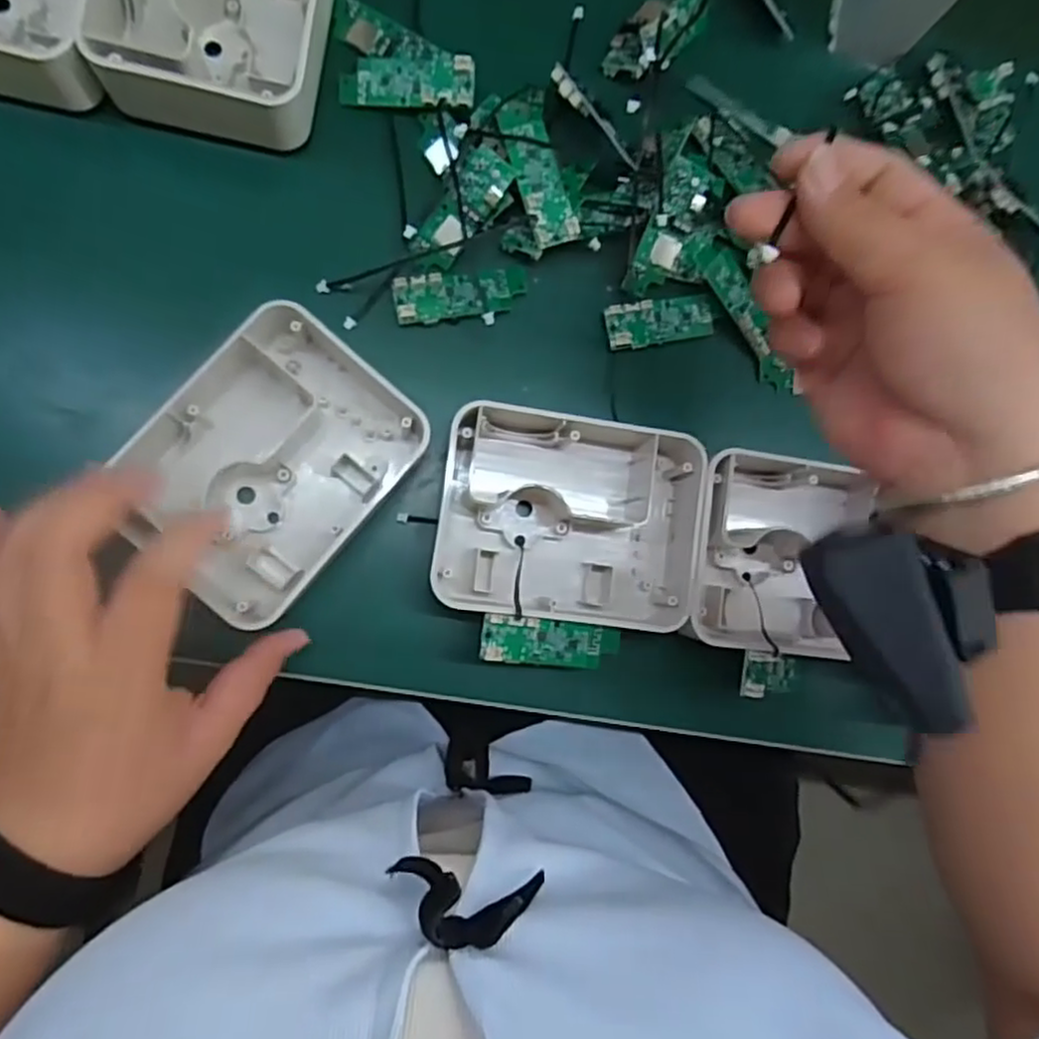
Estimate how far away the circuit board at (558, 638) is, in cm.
34.2
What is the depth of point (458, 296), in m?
0.37
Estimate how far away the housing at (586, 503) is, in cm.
35.7
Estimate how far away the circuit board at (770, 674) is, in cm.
35.7
